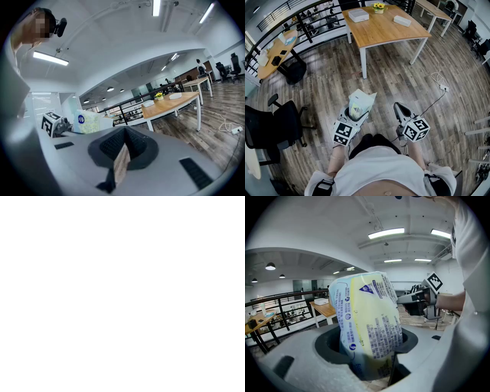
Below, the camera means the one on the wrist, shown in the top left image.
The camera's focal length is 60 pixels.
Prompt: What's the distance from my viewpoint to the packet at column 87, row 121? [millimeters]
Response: 158

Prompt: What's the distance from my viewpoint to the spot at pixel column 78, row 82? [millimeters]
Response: 2688

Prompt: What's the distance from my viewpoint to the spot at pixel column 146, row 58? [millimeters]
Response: 1816

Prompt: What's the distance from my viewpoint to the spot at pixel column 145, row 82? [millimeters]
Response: 6029

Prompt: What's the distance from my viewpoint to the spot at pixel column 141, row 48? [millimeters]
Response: 1816

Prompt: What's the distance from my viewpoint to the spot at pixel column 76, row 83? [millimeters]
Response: 2733

